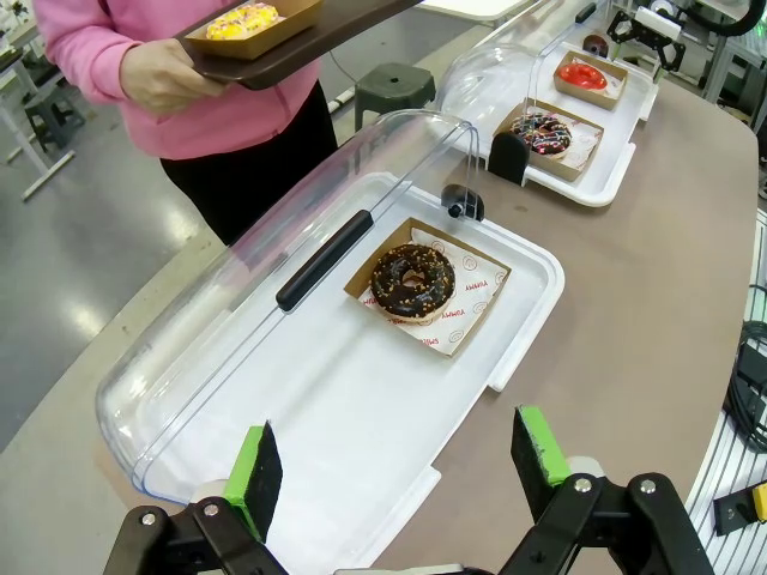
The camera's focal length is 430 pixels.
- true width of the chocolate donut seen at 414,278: 8.9 centimeters
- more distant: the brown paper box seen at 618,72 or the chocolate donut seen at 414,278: The brown paper box
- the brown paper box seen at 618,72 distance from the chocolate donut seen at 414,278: 64.7 centimeters
